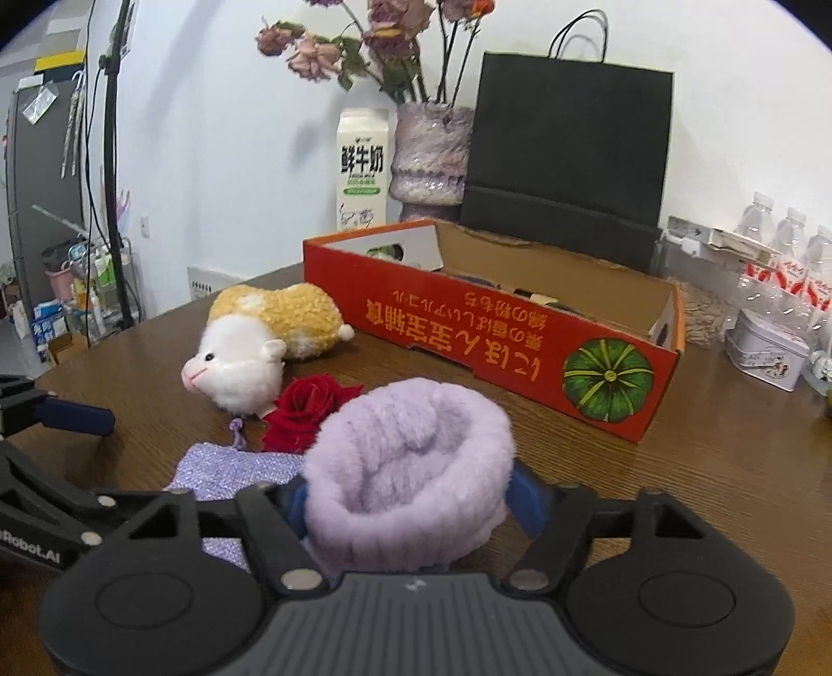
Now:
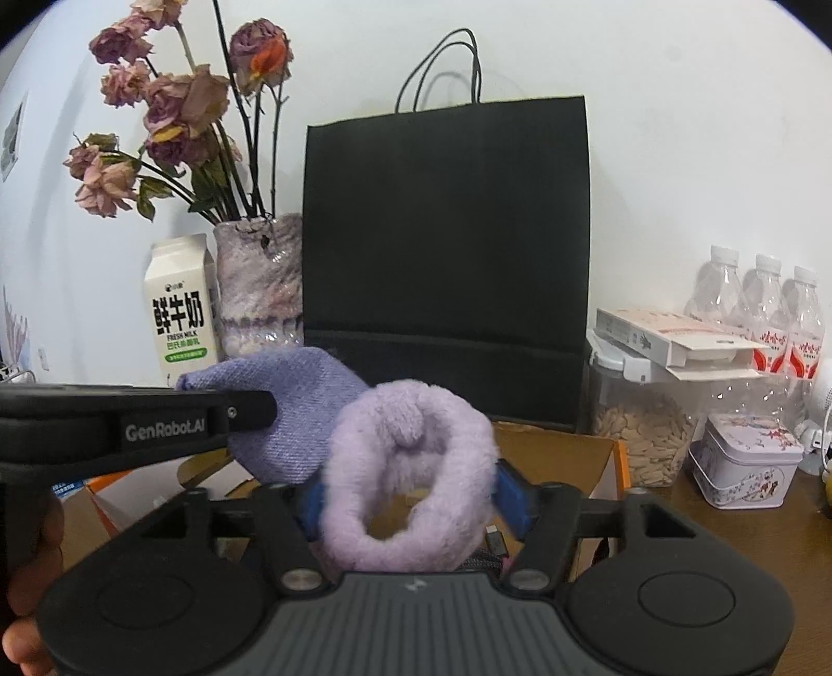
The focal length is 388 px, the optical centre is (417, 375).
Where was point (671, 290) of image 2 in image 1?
[723, 218]
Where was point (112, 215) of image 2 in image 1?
[319, 79]
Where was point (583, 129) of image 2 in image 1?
[670, 94]
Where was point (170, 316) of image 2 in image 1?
[355, 160]
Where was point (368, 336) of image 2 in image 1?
[514, 195]
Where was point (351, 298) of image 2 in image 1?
[505, 168]
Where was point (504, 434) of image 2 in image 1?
[601, 268]
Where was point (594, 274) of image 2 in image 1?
[669, 193]
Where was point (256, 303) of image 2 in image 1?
[432, 161]
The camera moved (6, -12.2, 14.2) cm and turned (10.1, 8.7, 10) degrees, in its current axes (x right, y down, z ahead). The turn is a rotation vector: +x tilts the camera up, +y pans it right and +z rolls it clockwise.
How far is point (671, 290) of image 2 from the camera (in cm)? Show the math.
In image 1: (723, 218)
Lens distortion: too large to triangulate
Depth ≈ 33.7 cm
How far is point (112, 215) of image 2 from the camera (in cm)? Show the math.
In image 1: (319, 79)
Lens distortion: too large to triangulate
Depth ≈ 27.6 cm
